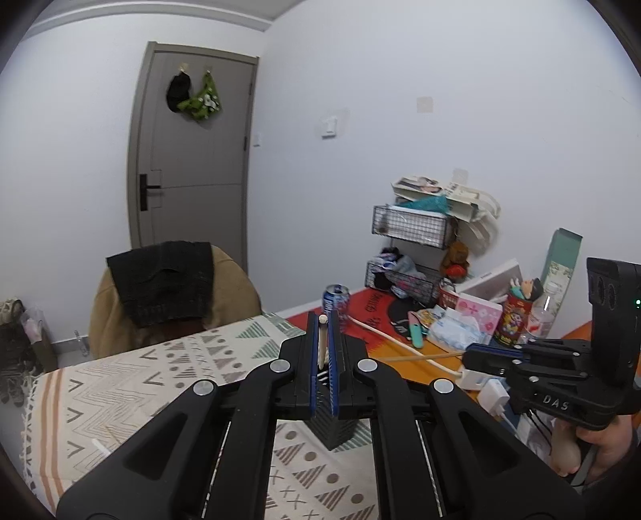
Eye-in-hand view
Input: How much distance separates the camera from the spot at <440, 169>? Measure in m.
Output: It's 0.740 m away.
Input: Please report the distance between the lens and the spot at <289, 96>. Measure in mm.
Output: Somewhere near 1240 mm.
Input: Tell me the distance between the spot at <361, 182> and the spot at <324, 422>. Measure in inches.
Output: 36.2 in or so.
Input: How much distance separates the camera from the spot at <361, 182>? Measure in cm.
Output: Somewhere near 100.2 cm.
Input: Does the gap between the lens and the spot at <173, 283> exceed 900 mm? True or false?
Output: false
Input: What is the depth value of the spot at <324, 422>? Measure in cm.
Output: I'd estimate 27.5 cm.
